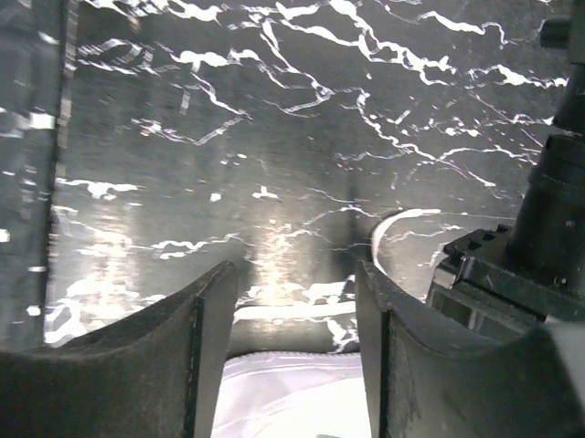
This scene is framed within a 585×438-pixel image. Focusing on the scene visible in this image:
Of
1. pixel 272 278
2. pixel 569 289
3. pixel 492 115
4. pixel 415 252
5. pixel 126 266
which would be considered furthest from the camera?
pixel 492 115

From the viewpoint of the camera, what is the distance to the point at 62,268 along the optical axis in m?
0.255

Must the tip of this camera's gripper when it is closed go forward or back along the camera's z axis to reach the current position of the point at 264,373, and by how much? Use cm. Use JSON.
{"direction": "forward", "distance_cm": 8.5}

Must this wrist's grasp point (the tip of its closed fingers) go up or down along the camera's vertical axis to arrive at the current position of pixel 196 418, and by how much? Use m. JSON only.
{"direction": "down", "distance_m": 0.027}

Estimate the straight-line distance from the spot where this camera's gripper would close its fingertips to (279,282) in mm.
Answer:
138

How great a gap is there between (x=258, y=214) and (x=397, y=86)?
15.2 centimetres

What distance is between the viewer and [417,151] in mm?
314

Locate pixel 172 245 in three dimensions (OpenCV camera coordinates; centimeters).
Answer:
(-8.0, 1.8, 27.0)

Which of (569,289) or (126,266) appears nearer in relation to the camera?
(569,289)

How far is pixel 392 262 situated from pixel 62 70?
0.263 meters

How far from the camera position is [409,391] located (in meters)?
0.066

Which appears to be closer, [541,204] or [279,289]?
[541,204]

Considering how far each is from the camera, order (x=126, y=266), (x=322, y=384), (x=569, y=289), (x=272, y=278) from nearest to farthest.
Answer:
(x=569, y=289) < (x=322, y=384) < (x=126, y=266) < (x=272, y=278)

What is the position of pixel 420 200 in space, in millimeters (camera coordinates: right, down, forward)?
(102, -15, 312)

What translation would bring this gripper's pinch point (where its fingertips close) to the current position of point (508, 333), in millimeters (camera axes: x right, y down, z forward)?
(90, 29, 10)

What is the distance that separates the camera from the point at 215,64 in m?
0.283

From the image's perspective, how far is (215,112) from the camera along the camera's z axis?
28.1 cm

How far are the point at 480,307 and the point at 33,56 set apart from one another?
0.298 meters

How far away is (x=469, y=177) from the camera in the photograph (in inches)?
12.73

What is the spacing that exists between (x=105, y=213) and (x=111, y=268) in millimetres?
36

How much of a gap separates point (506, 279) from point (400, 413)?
10.4cm

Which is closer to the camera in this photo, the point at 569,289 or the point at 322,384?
the point at 569,289

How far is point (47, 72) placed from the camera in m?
0.260

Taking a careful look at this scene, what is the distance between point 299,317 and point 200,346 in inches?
7.67

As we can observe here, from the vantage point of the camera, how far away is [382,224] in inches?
11.96

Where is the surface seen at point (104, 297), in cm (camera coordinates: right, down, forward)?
(-12.0, 5.0, 25.9)

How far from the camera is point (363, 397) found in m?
0.215
